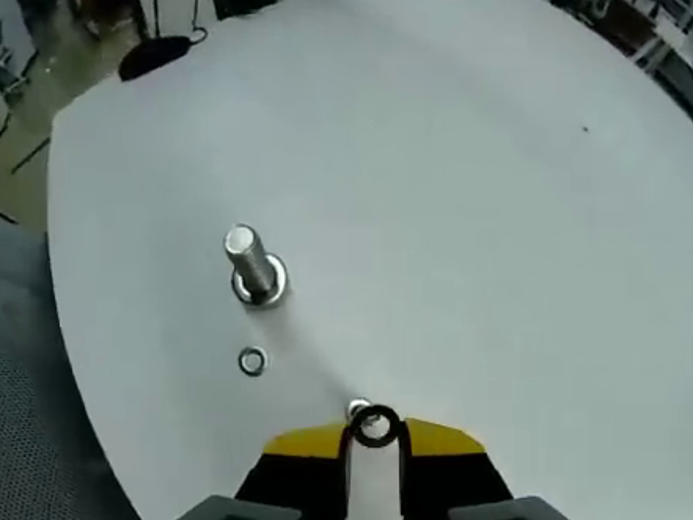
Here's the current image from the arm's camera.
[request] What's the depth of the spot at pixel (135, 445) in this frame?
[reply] 165 millimetres
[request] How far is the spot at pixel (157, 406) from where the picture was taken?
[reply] 178 millimetres
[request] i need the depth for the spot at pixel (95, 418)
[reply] 169 millimetres
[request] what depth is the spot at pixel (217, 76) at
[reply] 329 millimetres
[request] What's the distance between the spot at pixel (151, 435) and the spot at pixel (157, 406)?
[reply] 22 millimetres
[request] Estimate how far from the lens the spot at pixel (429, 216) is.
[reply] 246 millimetres
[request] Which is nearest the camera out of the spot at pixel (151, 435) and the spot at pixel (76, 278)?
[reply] the spot at pixel (151, 435)
